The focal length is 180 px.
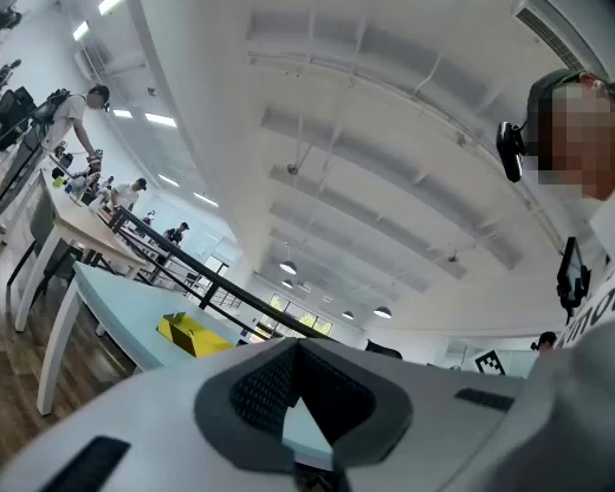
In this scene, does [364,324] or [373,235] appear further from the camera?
[364,324]

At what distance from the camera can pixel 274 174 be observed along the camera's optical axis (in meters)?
4.082

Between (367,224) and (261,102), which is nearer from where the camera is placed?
(261,102)

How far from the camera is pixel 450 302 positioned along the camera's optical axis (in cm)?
450.1

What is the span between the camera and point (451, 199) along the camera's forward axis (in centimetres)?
257.1

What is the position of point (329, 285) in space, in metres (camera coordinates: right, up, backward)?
(0.849, -1.519, -6.715)

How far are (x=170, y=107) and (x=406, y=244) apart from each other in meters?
4.786

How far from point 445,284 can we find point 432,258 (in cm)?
117.3

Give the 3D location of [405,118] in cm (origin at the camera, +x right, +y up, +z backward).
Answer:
(129.2, 167.7, -193.4)

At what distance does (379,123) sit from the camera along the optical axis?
217.9 cm

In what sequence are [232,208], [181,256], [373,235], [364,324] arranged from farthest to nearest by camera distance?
[364,324] → [373,235] → [232,208] → [181,256]

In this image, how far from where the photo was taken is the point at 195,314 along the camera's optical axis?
854 millimetres

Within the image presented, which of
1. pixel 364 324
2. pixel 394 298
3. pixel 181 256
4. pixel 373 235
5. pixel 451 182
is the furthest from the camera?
pixel 364 324

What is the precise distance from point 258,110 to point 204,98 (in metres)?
1.184

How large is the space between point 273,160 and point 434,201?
3327 millimetres

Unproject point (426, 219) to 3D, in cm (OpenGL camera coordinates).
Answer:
(240.9, 55.6, -327.0)

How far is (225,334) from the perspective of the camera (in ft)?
2.784

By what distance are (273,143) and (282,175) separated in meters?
0.852

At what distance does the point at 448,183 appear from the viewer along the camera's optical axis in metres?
2.375

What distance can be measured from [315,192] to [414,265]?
3221mm

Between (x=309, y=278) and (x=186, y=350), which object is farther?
(x=309, y=278)

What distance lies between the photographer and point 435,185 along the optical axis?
8.287ft

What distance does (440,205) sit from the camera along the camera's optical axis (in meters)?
2.677
